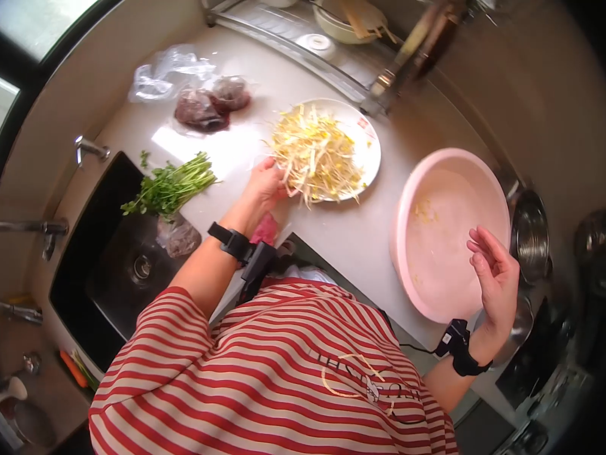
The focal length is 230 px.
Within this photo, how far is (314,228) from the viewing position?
18.63 inches

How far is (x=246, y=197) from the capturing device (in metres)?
0.35

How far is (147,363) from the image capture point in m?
0.12

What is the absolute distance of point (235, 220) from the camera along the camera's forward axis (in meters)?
0.34

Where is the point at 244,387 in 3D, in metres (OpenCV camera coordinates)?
(-0.035, 0.106, 0.124)

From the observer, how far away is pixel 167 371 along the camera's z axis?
11.9 cm

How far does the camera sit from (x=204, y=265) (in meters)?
0.30

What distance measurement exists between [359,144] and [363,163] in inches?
1.71

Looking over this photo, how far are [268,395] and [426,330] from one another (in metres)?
0.52

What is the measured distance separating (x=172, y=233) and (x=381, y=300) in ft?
1.87

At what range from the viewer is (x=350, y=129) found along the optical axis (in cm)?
46.7

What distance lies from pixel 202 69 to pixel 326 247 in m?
0.43

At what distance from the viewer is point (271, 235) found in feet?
1.51

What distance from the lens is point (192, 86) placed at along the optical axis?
1.270 ft

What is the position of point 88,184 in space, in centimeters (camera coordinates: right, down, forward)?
(-57.8, -11.3, 42.6)

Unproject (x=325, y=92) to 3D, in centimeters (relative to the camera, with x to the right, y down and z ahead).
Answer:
(6.2, -33.1, 50.7)
